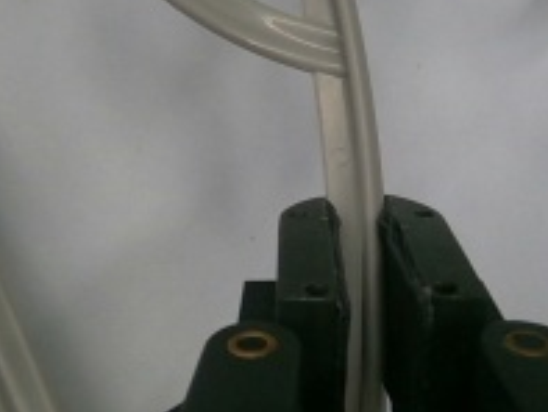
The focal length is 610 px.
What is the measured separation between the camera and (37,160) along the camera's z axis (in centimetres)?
13.9

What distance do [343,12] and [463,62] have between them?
4.5 cm

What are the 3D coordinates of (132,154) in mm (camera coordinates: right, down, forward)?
(-33, -12, 140)

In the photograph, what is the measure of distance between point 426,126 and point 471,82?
1.7 cm

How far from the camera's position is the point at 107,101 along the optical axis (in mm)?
144

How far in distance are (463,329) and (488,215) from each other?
0.068 meters

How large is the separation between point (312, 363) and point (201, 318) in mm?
55

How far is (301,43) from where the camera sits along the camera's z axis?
116 millimetres

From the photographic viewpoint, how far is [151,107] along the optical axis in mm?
144

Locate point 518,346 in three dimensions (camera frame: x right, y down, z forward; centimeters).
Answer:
(3.0, 1.7, 7.1)

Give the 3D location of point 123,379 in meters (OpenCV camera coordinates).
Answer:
(-0.031, 0.036, 0.124)

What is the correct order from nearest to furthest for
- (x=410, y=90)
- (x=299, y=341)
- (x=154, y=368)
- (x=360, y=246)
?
(x=299, y=341), (x=360, y=246), (x=154, y=368), (x=410, y=90)

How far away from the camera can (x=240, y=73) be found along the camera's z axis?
14.2 cm

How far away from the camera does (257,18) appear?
0.376 ft

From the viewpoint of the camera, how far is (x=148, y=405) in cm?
12.3

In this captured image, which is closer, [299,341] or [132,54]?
[299,341]

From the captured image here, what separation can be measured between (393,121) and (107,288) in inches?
3.01

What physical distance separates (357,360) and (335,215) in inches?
1.00

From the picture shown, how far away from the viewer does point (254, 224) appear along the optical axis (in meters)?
0.136

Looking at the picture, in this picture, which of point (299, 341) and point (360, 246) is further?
point (360, 246)

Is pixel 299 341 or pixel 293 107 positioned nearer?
pixel 299 341

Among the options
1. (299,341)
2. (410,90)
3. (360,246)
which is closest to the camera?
(299,341)

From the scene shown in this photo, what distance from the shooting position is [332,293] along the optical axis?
0.080m
